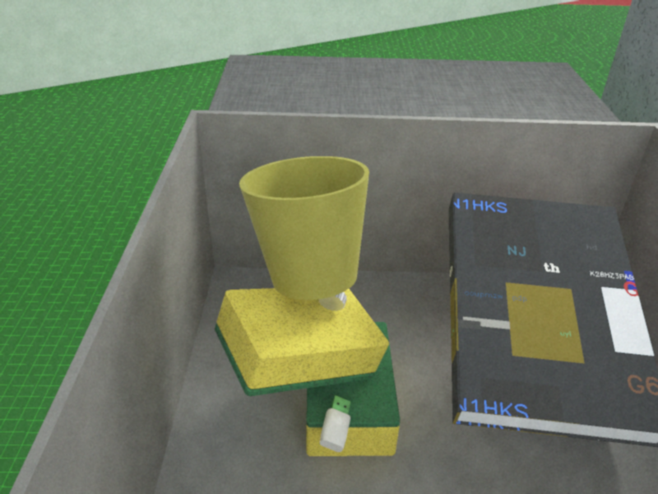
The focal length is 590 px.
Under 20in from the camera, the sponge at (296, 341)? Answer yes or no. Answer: yes
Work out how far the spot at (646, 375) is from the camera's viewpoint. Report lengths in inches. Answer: 14in
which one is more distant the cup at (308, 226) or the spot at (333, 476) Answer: the spot at (333, 476)
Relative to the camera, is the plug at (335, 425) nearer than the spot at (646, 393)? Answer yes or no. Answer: no
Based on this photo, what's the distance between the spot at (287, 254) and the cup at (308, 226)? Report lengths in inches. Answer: 1in
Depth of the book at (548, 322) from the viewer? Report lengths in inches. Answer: 15in
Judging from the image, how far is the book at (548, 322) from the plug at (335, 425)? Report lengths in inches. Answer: 6in
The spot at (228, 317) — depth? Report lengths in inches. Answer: 16in
